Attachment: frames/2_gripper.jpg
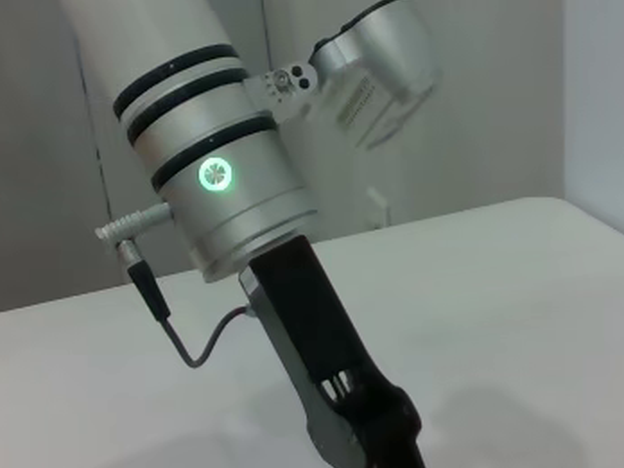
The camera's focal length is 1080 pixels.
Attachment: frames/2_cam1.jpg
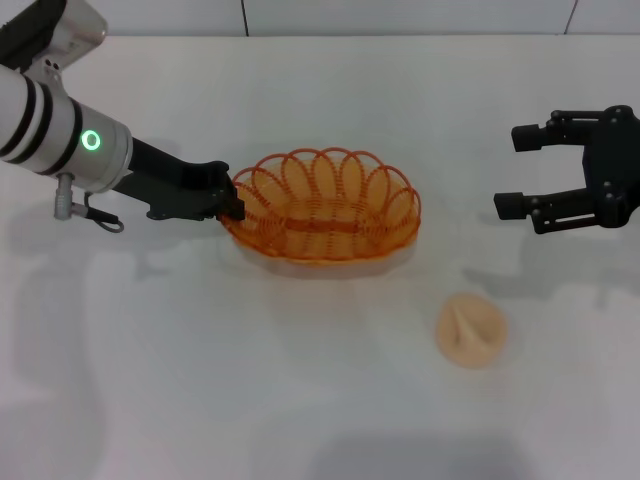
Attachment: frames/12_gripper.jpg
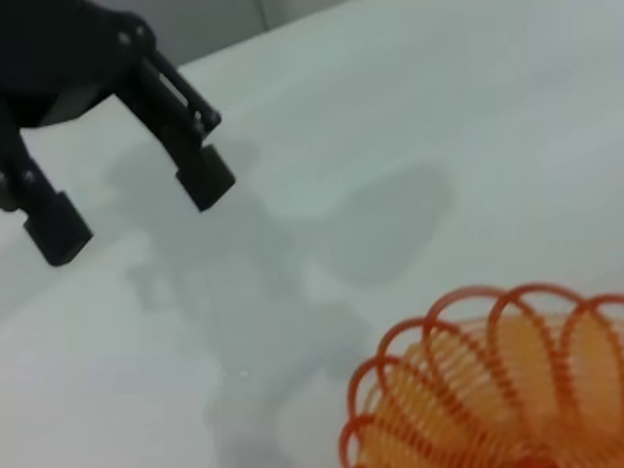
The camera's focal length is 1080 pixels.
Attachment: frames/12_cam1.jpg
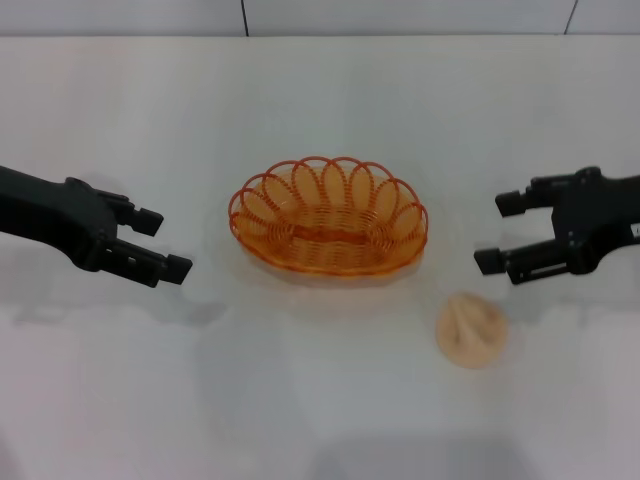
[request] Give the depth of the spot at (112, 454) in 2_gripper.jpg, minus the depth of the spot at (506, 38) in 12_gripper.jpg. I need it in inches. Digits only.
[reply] -4.8
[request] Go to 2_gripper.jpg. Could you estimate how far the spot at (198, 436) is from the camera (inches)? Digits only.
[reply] 24.5
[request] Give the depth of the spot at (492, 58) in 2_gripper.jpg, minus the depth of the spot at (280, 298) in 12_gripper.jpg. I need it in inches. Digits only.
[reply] 27.1
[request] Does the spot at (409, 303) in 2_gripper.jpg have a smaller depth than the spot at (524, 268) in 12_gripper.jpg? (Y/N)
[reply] N
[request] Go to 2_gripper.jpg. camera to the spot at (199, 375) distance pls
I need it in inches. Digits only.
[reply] 27.0
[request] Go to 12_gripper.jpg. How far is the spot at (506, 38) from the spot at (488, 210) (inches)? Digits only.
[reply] 8.2
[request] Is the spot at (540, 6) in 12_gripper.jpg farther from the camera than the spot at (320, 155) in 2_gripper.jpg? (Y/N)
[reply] N
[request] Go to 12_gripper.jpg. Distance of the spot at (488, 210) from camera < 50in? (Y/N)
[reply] Y
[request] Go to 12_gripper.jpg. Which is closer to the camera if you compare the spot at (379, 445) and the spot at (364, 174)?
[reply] spot at (379, 445)
